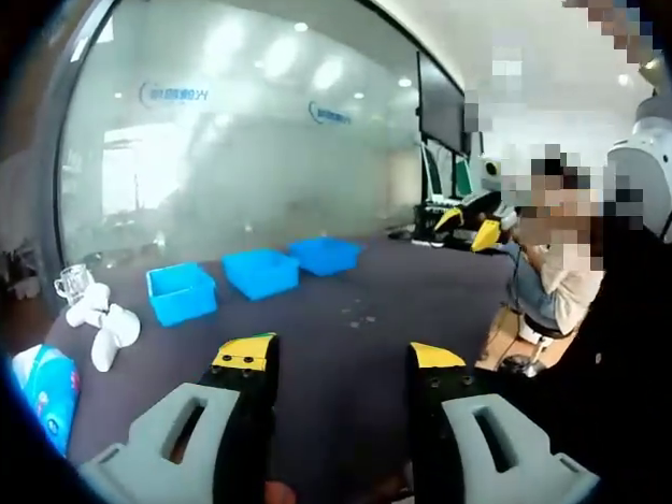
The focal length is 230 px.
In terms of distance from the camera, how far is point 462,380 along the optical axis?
68 millimetres

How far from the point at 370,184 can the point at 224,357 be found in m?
1.08

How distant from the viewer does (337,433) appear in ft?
0.50

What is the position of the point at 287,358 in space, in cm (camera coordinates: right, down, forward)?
(-6.1, 13.3, 25.9)

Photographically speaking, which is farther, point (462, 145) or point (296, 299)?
point (462, 145)

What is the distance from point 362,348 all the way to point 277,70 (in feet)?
2.97

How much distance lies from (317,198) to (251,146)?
33.6 cm

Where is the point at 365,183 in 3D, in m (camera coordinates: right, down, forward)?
(0.137, -0.327, 1.042)

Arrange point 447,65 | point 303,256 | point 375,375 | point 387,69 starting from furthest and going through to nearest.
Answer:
point 447,65
point 387,69
point 303,256
point 375,375

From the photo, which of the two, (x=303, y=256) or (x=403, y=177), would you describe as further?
(x=403, y=177)

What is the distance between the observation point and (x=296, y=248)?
61.3 centimetres

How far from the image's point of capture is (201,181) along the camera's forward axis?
0.58 m

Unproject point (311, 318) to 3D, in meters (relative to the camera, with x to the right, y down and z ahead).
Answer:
(-0.040, 0.107, 0.356)

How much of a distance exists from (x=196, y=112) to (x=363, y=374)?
779mm

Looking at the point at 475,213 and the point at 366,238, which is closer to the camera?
the point at 475,213

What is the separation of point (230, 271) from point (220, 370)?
0.43m

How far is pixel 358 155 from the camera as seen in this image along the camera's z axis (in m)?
0.98

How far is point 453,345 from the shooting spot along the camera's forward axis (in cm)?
25.7

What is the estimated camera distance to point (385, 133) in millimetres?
1068

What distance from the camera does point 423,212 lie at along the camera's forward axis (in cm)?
85.2

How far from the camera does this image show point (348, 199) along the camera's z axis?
997mm

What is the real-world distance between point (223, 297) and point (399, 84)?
1.41 meters

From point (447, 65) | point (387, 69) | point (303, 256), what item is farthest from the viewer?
point (447, 65)
